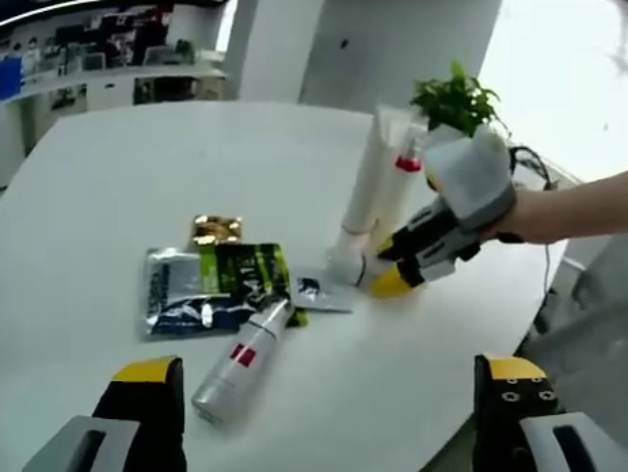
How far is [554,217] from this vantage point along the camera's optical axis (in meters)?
0.199

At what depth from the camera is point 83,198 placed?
33.3cm

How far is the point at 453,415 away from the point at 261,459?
0.170 metres

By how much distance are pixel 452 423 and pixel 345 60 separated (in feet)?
11.241

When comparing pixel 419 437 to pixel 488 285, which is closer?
pixel 419 437

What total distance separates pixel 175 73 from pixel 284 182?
7.189 ft

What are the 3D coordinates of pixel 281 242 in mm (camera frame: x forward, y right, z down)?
(358, -40, 8)

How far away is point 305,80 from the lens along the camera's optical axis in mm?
3360

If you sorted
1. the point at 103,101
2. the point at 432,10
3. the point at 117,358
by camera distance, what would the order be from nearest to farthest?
the point at 117,358 → the point at 103,101 → the point at 432,10

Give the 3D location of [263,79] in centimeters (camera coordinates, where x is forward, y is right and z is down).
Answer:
(250.6, -50.0, -154.0)

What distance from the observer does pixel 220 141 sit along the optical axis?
2.007ft

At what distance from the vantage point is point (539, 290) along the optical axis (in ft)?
1.295

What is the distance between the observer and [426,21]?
6.583ft

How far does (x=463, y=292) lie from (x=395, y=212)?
0.147m

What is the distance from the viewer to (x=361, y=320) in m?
0.281

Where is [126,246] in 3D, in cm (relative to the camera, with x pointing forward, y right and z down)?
(28.6, -22.0, 1.1)

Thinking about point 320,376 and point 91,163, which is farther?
point 91,163

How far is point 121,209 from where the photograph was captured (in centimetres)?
33.7

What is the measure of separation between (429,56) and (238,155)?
8.202ft

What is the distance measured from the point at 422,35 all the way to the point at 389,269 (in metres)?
2.800

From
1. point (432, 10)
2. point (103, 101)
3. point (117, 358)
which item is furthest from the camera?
point (432, 10)

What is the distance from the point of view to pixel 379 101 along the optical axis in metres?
2.719

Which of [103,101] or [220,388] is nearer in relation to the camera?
[220,388]
